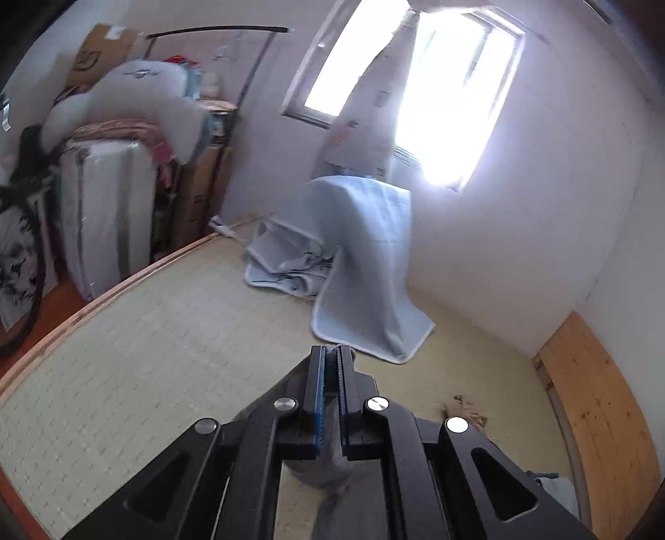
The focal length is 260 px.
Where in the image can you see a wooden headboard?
(589, 415)

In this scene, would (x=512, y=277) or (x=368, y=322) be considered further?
(x=512, y=277)

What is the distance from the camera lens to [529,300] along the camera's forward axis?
115.1 centimetres

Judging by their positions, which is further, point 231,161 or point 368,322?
point 231,161

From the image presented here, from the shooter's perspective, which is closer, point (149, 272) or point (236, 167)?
point (149, 272)

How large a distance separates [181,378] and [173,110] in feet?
2.754

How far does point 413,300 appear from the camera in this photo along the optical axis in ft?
3.897

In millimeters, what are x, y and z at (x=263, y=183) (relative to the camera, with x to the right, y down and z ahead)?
(-338, -544, 1224)

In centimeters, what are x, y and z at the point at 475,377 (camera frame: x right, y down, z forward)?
(59.8, 36.3, 87.8)

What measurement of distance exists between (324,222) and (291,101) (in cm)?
74.9

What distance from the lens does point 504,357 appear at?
113.5cm

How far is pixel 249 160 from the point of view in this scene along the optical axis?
3.886 ft

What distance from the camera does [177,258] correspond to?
0.766 meters

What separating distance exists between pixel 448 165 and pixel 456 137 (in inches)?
6.48

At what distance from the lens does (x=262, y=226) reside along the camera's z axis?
3.479 feet

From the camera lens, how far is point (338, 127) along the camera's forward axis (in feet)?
3.169

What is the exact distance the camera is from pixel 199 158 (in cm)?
73.2

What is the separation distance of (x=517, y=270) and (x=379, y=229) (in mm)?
888
